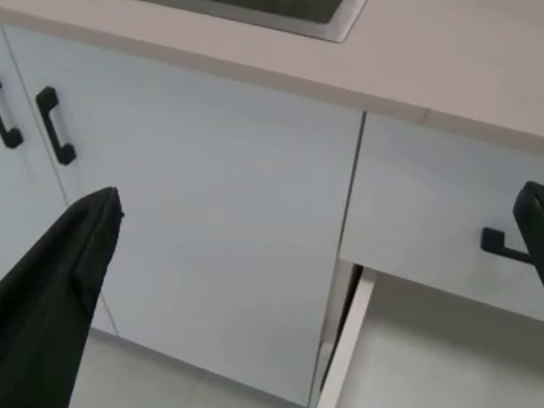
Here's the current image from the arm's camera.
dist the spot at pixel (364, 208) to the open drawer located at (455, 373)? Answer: The distance is about 29.8 cm.
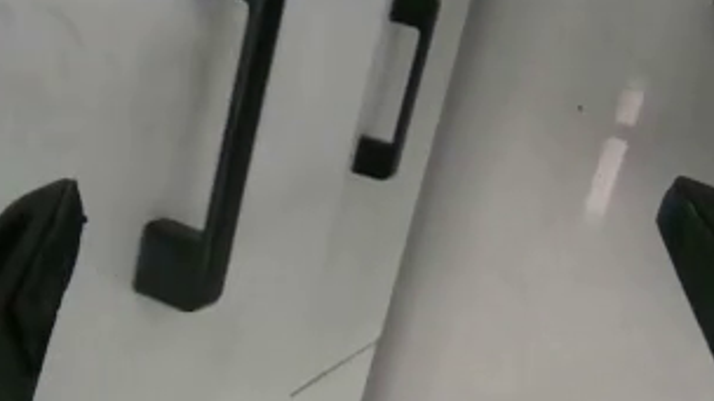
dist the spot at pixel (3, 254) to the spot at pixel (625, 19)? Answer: The distance is about 45.4 cm.
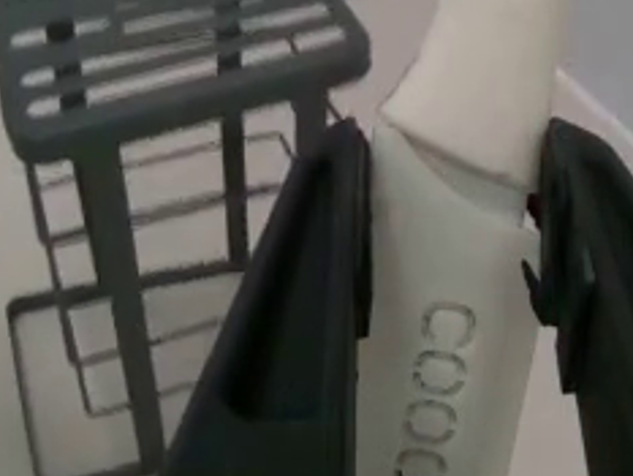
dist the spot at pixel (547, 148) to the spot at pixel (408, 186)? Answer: The distance is about 1.8 cm.
